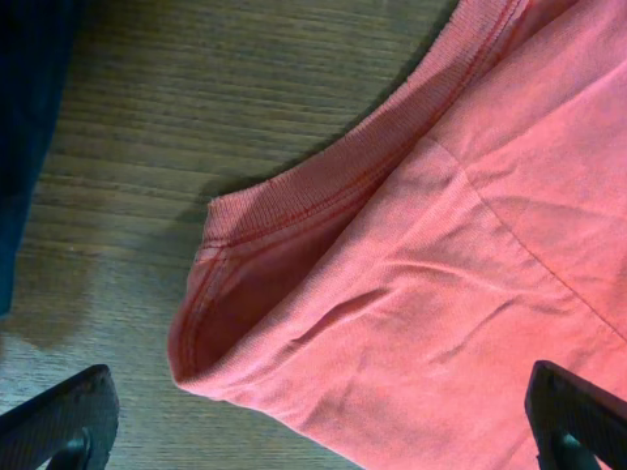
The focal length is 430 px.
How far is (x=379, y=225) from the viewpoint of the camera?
0.16 m

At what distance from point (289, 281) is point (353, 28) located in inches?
3.63

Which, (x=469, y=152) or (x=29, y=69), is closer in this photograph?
(x=29, y=69)

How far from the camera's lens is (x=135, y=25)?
139mm

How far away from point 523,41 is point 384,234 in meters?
0.09

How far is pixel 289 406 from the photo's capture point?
16.9 centimetres

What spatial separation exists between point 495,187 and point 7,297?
0.566ft

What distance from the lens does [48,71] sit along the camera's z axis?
0.13m

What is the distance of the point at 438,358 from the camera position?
0.17 meters

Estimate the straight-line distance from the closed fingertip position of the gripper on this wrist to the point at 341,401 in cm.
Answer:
8.3

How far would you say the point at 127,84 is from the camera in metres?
0.14

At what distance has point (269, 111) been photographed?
148mm

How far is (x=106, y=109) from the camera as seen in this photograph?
0.471 ft

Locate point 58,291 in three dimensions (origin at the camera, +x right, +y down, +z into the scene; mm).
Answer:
(-92, 21, 154)

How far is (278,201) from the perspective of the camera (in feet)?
0.51

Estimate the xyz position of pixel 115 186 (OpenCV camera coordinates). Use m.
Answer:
(-0.069, -0.017, 0.149)

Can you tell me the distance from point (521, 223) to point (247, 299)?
10.9 centimetres

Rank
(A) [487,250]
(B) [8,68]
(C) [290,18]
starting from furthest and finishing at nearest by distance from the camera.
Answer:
(A) [487,250], (C) [290,18], (B) [8,68]

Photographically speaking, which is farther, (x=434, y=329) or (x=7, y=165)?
(x=434, y=329)

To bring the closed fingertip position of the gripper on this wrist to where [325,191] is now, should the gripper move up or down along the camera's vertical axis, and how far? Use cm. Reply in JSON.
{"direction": "up", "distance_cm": 5.0}

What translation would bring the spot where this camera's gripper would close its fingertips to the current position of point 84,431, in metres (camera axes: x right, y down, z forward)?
(-0.046, 0.005, -0.012)

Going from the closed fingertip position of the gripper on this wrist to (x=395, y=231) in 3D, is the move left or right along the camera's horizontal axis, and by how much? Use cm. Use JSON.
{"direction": "right", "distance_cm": 2.9}

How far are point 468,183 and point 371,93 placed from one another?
4.9cm

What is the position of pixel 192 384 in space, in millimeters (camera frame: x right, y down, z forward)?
(-45, 55, 157)

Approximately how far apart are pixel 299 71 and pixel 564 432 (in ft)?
0.42

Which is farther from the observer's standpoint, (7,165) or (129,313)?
(129,313)

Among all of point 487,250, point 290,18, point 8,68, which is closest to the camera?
point 8,68
